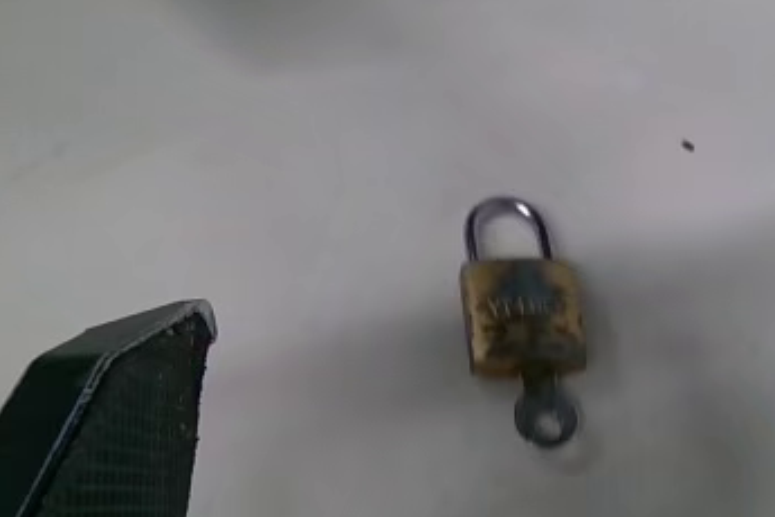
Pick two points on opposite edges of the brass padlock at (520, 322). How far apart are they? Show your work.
Actual size ≈ 2.3 cm
Edges: (466, 329), (579, 316)
Apparent size = sqrt((579 - 466)^2 + (329 - 316)^2) = 114 px
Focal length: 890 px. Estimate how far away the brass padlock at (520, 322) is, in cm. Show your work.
Distance from the camera = focal length * actual size / apparent size = 890 * 2.3 / 114 = 18.0 cm
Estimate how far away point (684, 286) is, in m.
0.199
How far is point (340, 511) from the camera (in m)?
0.160
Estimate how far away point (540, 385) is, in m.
0.178
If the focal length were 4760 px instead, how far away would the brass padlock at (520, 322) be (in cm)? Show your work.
Distance from the camera = focal length * actual size / apparent size = 4760 * 2.3 / 114 = 96.0 cm
